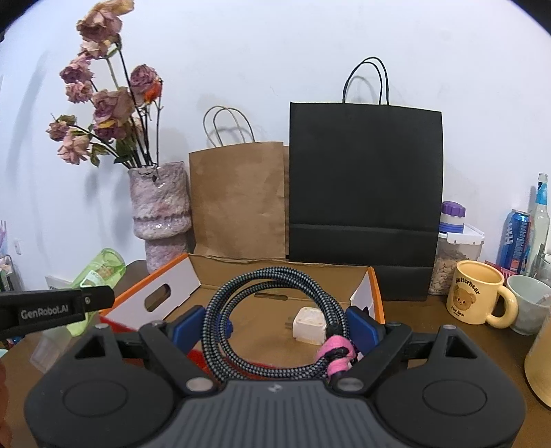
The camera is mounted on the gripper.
Operator: What's the distance to the spot at column 263, row 106 from the camera position?
[1] 18 inches
[2] 12 inches
Robot: 1
Operator: What's the distance from my viewpoint to the spot at column 247, row 121?
[1] 19 inches
[2] 12 inches
Robot: 1
Operator: What's the length of the vector from the spot at column 142, row 232 to the spot at column 263, row 106?
[1] 28 inches
[2] 14 inches
Robot: 2
Operator: Please tell me the depth of the spot at column 130, row 265 as seen from the camera.
[1] 23 inches
[2] 38 inches
[3] 62 inches
[4] 100 inches
Robot: 1
Operator: Depth to the spot at column 423, row 142, please.
[1] 28 inches
[2] 6 inches
[3] 13 inches
Robot: 3
Operator: Based on this photo, what's the distance between the spot at column 165, row 164 and the spot at column 423, row 142?
[1] 10 inches
[2] 18 inches
Robot: 2
Operator: What's the straight distance from the spot at column 360, row 438 over to the spot at column 130, row 265?
[1] 27 inches
[2] 14 inches
Robot: 1
